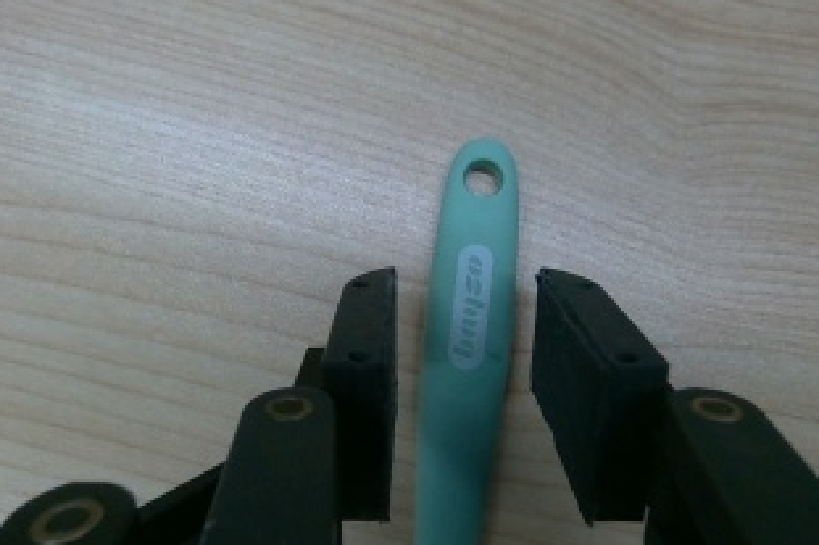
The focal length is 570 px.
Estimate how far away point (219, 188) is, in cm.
12.5
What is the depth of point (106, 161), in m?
0.12
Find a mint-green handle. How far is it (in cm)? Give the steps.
Pixel: (470, 306)
Endpoints: (425, 364), (506, 372)
Size in the image = sqrt((506 - 425)**2 + (372 - 364)**2) = 81 px
True size ~ 1.7 cm
Distance from the camera = focal length * true size / size in the image = 570 * 1.7 / 81 = 12.0 cm
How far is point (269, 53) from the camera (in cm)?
12.5
